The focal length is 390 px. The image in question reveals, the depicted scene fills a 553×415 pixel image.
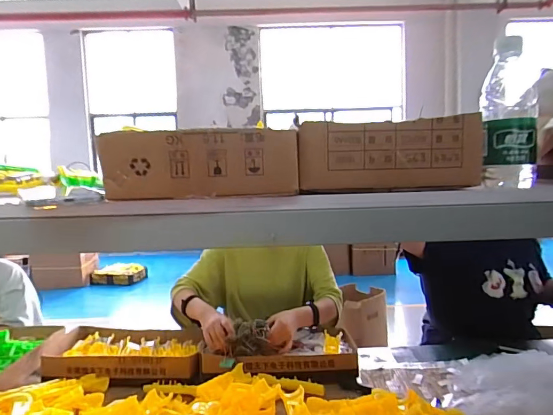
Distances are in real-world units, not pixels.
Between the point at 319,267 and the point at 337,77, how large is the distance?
624mm

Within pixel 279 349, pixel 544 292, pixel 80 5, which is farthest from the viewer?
pixel 544 292

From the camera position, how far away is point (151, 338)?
1185 mm

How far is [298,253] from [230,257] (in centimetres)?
23.0

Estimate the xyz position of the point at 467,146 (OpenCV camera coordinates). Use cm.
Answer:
(21.0, -6.7, 42.2)

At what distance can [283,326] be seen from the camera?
997 mm

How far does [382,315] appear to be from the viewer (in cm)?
217.1

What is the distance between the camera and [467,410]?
819 mm

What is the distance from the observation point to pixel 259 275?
1.326m

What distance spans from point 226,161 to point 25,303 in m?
1.385

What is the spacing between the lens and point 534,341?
117.8 centimetres

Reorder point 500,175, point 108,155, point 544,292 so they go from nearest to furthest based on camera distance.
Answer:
point 108,155
point 500,175
point 544,292

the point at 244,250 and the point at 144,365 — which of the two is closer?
the point at 144,365

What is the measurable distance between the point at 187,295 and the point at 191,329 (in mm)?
134

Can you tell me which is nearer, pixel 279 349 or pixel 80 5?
pixel 80 5

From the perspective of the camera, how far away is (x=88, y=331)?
1184 millimetres

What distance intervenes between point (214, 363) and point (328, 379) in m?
0.294

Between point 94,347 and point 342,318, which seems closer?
point 94,347

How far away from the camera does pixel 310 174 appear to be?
1.420 feet

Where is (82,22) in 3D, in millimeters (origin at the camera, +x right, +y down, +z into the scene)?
(-347, -331, 697)

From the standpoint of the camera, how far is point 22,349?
1102 millimetres

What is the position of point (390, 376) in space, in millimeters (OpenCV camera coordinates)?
(297, 437, 1009)

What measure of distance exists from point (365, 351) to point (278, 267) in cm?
38.1
